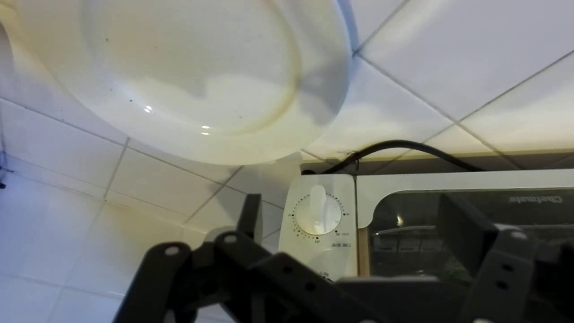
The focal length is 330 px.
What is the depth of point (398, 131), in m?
0.288
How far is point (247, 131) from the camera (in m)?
0.284
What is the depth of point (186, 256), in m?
0.105
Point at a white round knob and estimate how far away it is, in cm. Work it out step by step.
Pixel: (317, 212)
Edges: (302, 200), (336, 226)
Apparent size = √((336 − 302)² + (226 − 200)²) = 43 px
True size ≈ 3.7 cm
Distance from the camera = focal length × true size / apparent size = 330 × 3.7 / 43 = 28.4 cm
